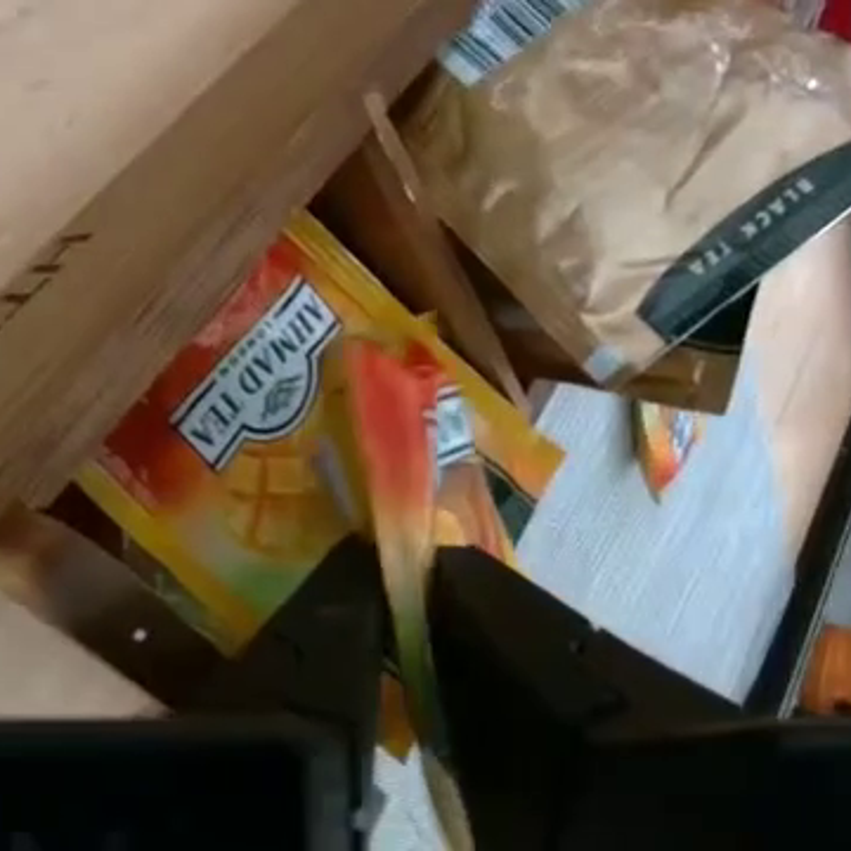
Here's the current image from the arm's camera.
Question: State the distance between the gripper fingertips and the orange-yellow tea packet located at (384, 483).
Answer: 2.0 cm

